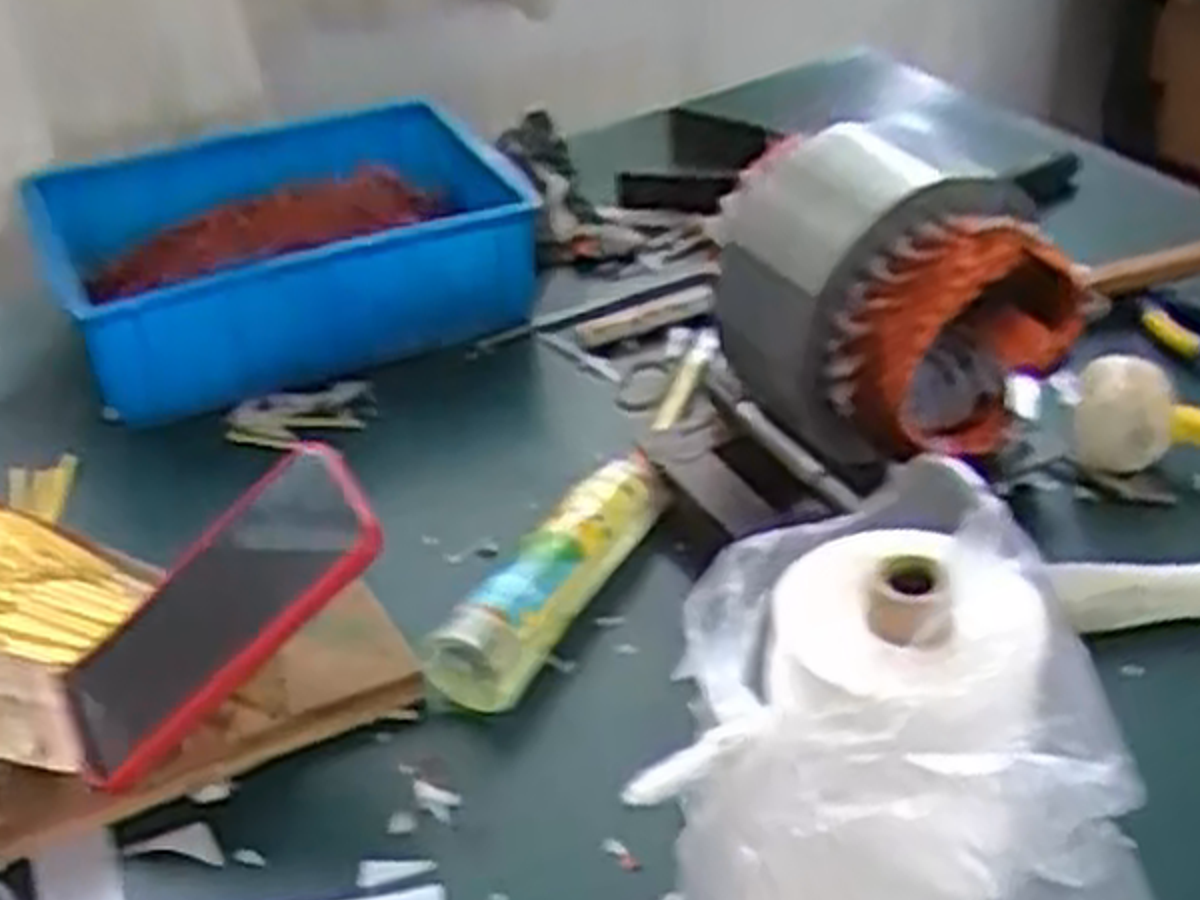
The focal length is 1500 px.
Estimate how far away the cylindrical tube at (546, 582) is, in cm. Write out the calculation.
Edges: (654, 469), (447, 702)
Real span ~ 15.6 cm
Span in the image = sqrt((654 - 447)**2 + (702 - 469)**2) = 312 px
Depth = focal length * real span / span in the image = 1500 * 15.6 / 312 = 75.0 cm
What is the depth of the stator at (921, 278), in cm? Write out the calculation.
Edges: (714, 299), (1082, 299)
Real span ~ 18.4 cm
Span in the image = 1082 - 714 = 368 px
Depth = focal length * real span / span in the image = 1500 * 18.4 / 368 = 75.0 cm
